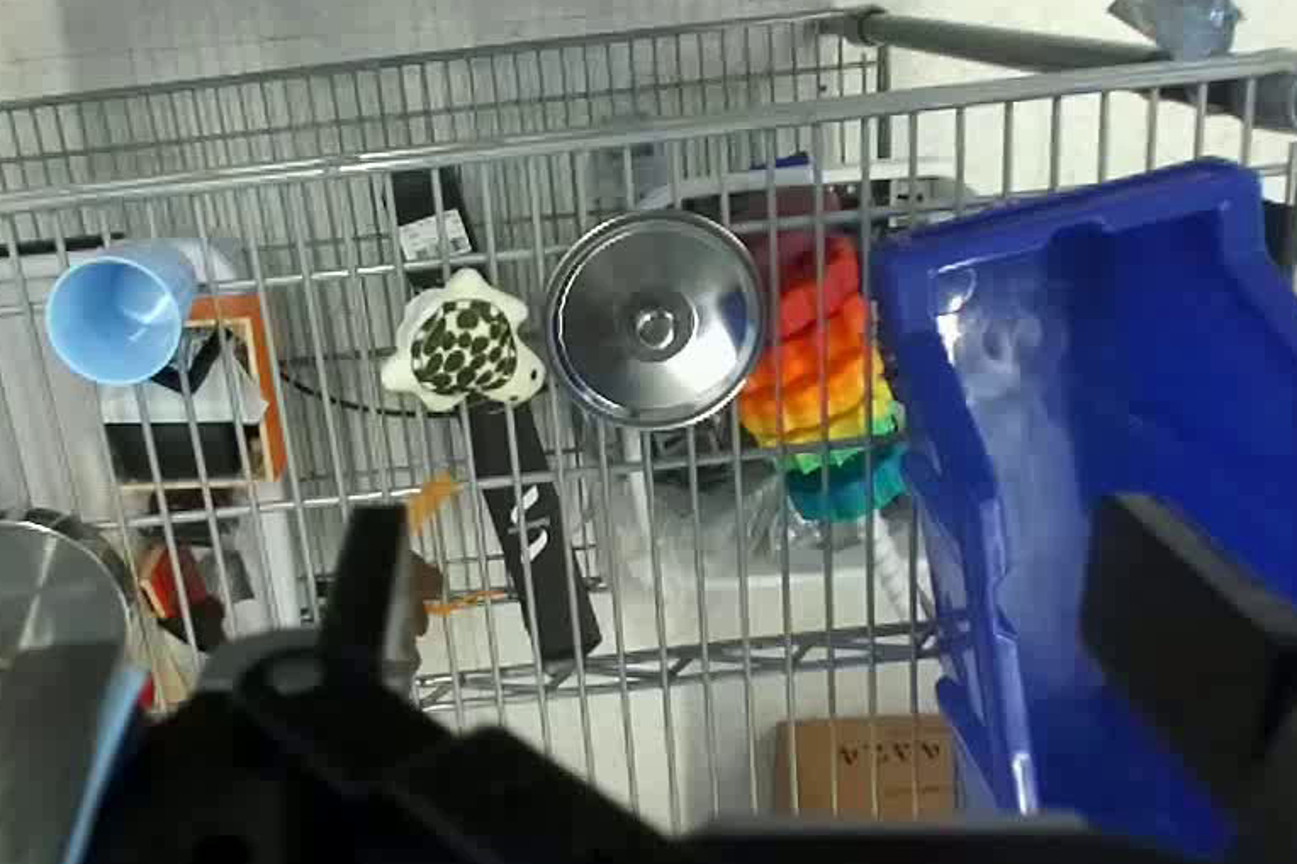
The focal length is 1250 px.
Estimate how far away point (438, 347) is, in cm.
52.5
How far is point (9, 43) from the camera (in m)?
1.205
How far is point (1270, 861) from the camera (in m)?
0.084
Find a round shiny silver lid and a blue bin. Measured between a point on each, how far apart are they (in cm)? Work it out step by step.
Round shiny silver lid: pixel (656, 306), depth ≈ 53.0 cm
Blue bin: pixel (1109, 348), depth ≈ 53.9 cm
Offset across the image ≈ 19.8 cm
Depth offset = 53.9 - 53.0 = 0.9 cm
Total distance = sqrt(offset across the image^2 + depth offset^2) = sqrt(19.8^2 + 0.9^2) = 19.8 cm
